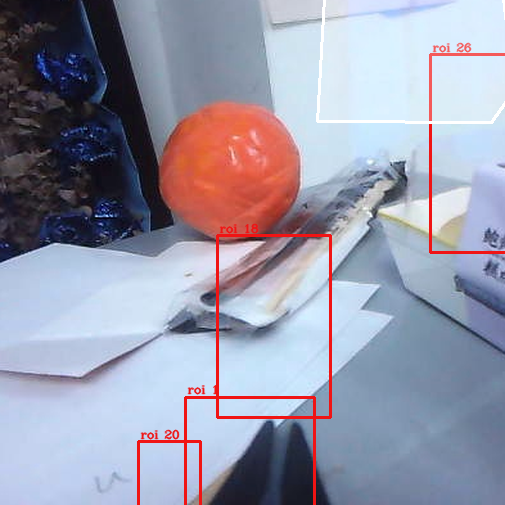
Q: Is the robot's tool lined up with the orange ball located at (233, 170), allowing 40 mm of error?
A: no
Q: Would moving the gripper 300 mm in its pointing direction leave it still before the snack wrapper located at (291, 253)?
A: no
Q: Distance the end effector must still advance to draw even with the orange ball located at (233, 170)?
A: 198 mm more.
